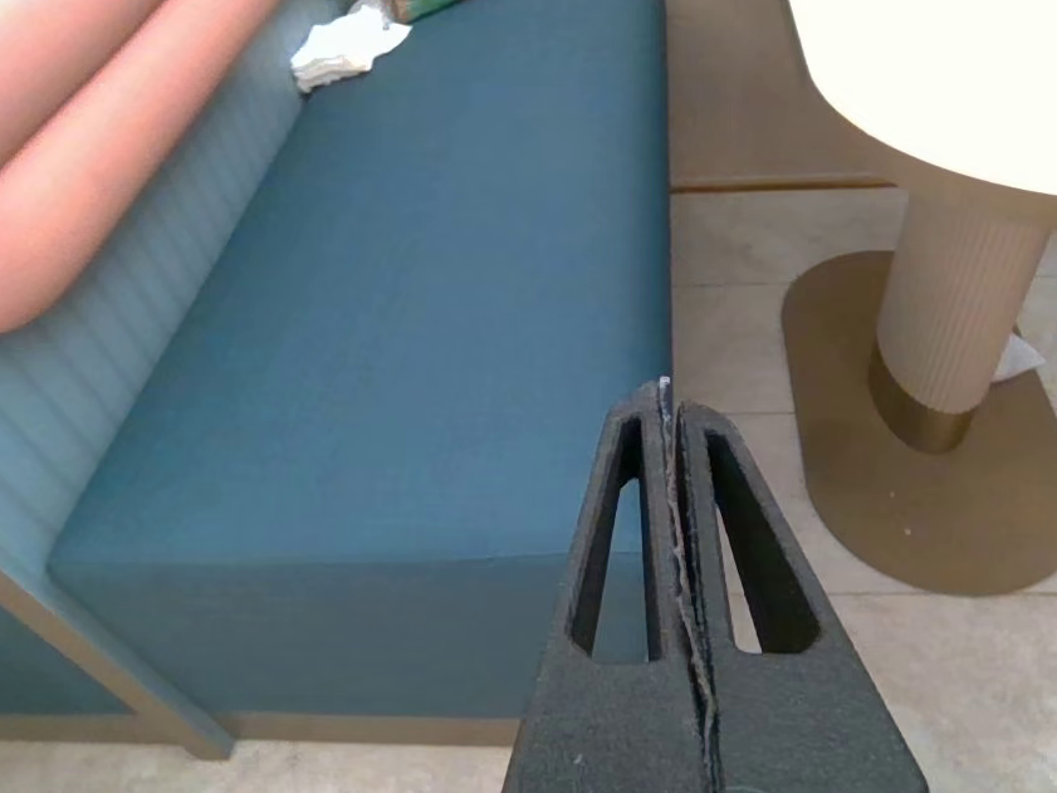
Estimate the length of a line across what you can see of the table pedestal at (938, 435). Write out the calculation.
Real size ≈ 48.4 cm
Edges: (906, 216), (961, 593)
Size in the image = √((961 − 906)² + (593 − 216)²) = 381 px
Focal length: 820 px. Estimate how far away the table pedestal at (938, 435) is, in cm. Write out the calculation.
Depth = focal length × real size ÷ size in the image = 820 × 48.4 ÷ 381 = 104.2 cm
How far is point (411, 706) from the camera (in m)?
0.840
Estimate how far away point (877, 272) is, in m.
1.422
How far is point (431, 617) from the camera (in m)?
0.693
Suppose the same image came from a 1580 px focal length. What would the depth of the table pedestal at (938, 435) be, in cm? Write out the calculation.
Depth = focal length × real size ÷ size in the image = 1580 × 48.4 ÷ 381 = 200.7 cm
